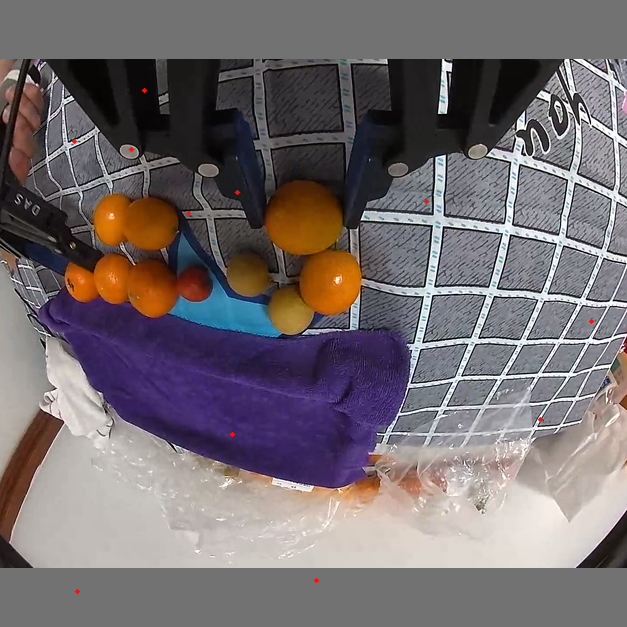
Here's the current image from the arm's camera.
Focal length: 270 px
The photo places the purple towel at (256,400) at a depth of 0.236 meters.
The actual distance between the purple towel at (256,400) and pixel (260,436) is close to 0.079 meters.
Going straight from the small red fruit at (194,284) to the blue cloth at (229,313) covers 0.037 meters.
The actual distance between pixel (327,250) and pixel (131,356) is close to 0.253 meters.
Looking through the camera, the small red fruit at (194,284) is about 0.153 meters away.
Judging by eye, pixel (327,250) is 0.128 meters from the camera.
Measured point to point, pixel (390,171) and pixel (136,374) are 0.332 meters apart.
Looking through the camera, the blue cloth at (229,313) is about 0.182 meters away.
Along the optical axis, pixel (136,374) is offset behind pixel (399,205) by 0.153 meters.
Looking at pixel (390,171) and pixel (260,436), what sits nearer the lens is pixel (390,171).
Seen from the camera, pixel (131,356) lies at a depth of 0.248 meters.
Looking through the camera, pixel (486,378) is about 0.178 meters away.
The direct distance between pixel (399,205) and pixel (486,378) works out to 0.155 meters.
